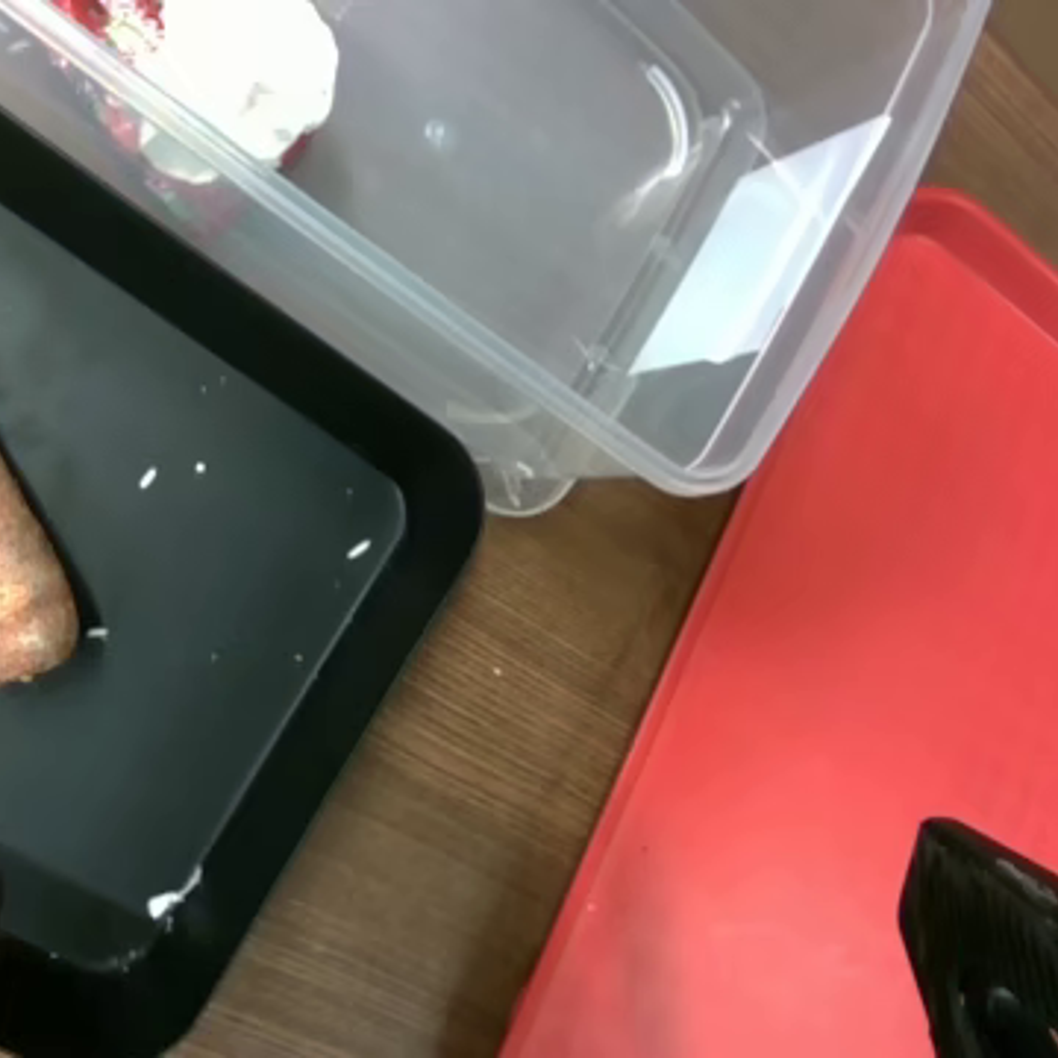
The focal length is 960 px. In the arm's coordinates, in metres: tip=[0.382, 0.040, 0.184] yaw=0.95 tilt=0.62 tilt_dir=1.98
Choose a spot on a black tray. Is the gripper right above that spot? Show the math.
Black tray: pixel (142, 768)
Where the gripper would land: (212, 685)
Gap right in the picture ≈ -0.019 m
Gap up in the picture ≈ -0.023 m
Picture right, in the arm's axes = (cos(yaw), sin(yaw)) = (cos(0.95), sin(0.95)) = (0.582, 0.813)
Picture up, in the arm's axes = (-sin(yaw), cos(yaw)) = (-0.813, 0.582)
Move = gap right · picture right + gap up · picture up = -0.019 · (0.582, 0.813) + (-0.023) · (-0.813, 0.582) = (0.008, -0.029) m
New position = tip + move = (0.382, 0.040) + (0.008, -0.029) = (0.390, 0.011) m
Length of the move = √(0.008² + (-0.029)²) = 0.030 m
Lined up (within 0.02 m)? 0.030 ≥ 0.02, so no
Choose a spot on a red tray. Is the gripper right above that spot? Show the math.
Red tray: pixel (1012, 583)
Where the gripper would land: (212, 685)
Gap right in the picture ≈ 0.320 m
Gap up in the picture ≈ 0.034 m
Picture right, in the arm's axes = (cos(yaw), sin(yaw)) = (cos(0.95), sin(0.95)) = (0.582, 0.813)
Picture up, in the arm's axes = (-sin(yaw), cos(yaw)) = (-0.813, 0.582)
Move = gap right · picture right + gap up · picture up = 0.320 · (0.582, 0.813) + 0.034 · (-0.813, 0.582) = (0.159, 0.280) m
New position = tip + move = (0.382, 0.040) + (0.159, 0.280) = (0.541, 0.320) m
Length of the move = √(0.159² + 0.280²) = 0.322 m
Lined up (within 0.02 m)? 0.322 ≥ 0.02, so no
